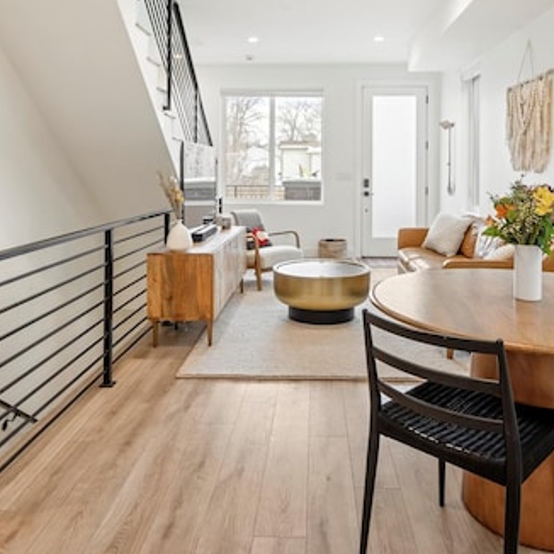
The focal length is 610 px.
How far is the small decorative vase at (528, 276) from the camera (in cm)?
205.3
